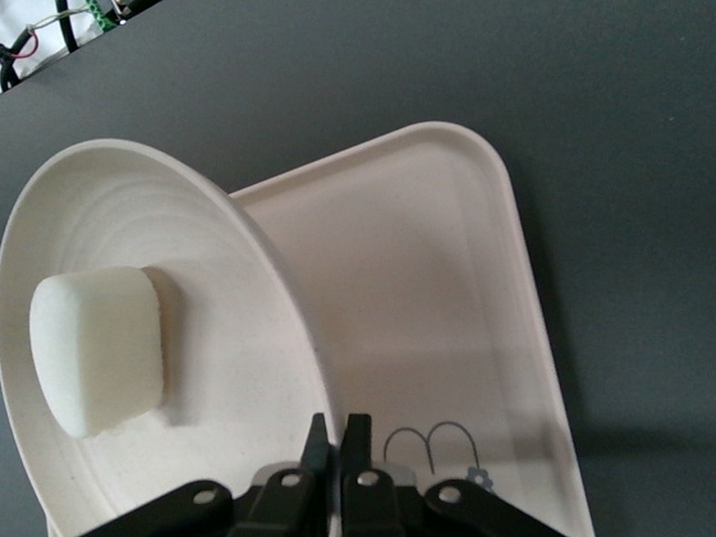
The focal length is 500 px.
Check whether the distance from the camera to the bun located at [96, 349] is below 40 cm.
yes
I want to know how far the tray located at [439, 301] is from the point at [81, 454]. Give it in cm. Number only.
17.7
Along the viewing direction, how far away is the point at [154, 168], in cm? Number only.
18.2
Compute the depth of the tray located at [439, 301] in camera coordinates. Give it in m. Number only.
0.207
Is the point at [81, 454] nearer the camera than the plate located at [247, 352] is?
no
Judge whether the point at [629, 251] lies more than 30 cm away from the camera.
no
